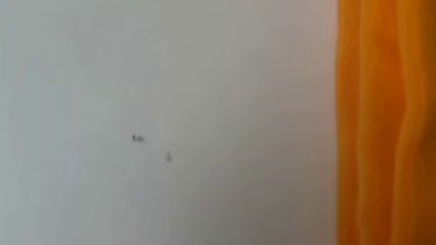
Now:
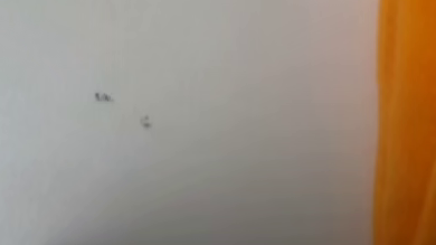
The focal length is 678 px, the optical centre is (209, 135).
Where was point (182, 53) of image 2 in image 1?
[194, 112]
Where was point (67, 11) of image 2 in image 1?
[115, 83]
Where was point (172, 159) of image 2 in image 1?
[185, 187]
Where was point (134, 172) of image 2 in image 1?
[157, 196]
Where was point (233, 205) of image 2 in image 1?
[227, 221]
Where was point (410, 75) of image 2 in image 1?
[347, 129]
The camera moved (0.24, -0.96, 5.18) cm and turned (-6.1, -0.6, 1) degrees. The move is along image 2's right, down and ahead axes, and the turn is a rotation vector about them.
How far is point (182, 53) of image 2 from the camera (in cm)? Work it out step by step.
Same point in image 1: (194, 112)
Lens distortion: small
Without the rotation = (194, 112) rotated by (6.1, 0.6, -1) degrees = (200, 39)
Disparity in x = 200 − 182 = 18 px
Pixels from centre = 200 − 209 = -9 px
Depth = (focal length × move right − pixels from centre × move ahead) / disparity = (678 × 0.24 − (-9) × 5.18) / 18 = (162.72 − (-46.62)) / 18 = 209.34 / 18 = 11.6 cm
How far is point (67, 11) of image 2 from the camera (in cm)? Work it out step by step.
Same point in image 1: (115, 83)
Lens distortion: small
Without the rotation = (115, 83) rotated by (6.1, 0.6, -1) degrees = (119, 11)
Disparity in x = 119 − 67 = 52 px
Pixels from centre = 119 − 209 = -90 px
Depth = (focal length × move right − pixels from centre × move ahead) / disparity = (678 × 0.24 − (-90) × 5.18) / 52 = (162.72 − (-466.2)) / 52 = 628.92 / 52 = 12.1 cm
